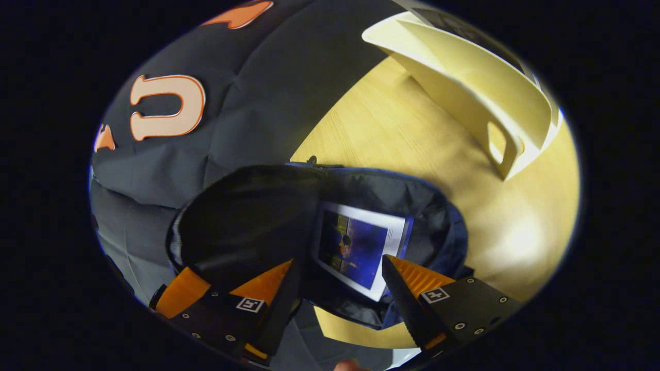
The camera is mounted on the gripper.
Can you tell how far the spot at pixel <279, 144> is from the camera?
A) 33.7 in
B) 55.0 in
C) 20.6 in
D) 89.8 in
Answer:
C
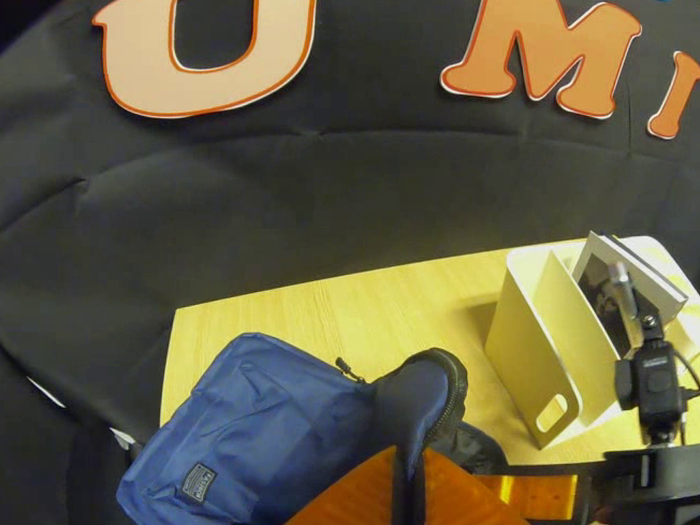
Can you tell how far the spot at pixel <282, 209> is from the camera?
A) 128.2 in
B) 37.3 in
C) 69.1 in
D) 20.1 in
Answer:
D
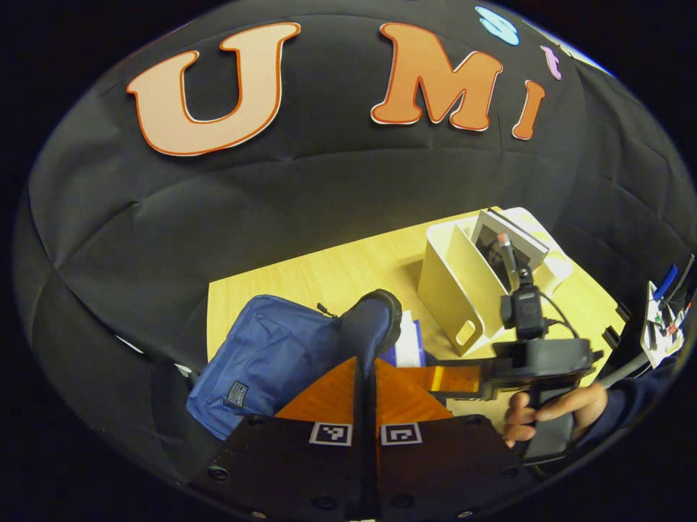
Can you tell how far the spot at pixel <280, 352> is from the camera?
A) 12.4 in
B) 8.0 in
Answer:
A
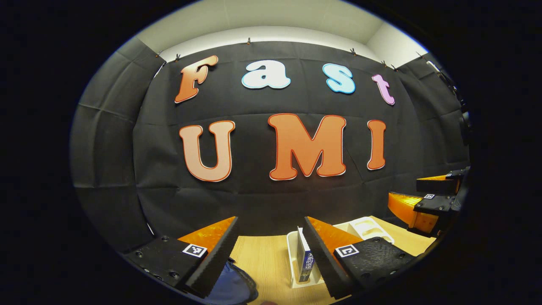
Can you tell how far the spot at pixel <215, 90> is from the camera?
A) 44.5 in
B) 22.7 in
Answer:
B
